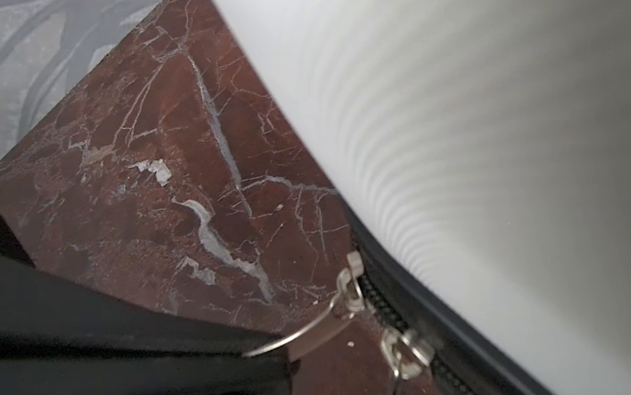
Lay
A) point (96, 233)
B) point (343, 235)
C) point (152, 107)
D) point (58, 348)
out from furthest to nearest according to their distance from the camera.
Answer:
point (152, 107)
point (96, 233)
point (343, 235)
point (58, 348)

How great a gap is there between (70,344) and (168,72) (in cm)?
37.6

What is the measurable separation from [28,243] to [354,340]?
1.024ft

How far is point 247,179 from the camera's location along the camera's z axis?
1.045ft

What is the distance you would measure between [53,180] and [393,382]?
1.210 ft

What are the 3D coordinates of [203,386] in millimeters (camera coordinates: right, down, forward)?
(-24, 39, 109)

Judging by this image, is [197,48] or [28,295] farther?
[197,48]

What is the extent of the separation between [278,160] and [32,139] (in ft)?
1.070

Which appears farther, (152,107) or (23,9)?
(23,9)

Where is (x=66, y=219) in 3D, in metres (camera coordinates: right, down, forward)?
(-0.197, 0.014, 0.402)

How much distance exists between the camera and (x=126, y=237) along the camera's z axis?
0.351m

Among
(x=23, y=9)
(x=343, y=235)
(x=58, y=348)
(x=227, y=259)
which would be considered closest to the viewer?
(x=58, y=348)

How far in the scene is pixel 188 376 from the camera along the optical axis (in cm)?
10.9

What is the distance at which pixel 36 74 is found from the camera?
55.5 centimetres

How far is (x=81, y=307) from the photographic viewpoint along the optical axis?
0.111 m

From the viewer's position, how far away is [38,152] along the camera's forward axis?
0.484 m

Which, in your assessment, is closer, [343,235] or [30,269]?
[30,269]

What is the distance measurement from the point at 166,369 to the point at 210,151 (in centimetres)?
25.8

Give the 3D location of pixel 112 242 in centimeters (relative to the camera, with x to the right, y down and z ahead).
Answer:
(-14.3, 2.9, 35.6)

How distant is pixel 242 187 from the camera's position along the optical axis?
31.7 centimetres

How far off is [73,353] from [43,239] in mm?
338

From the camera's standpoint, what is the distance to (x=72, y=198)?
16.25 inches

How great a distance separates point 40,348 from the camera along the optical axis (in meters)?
0.105
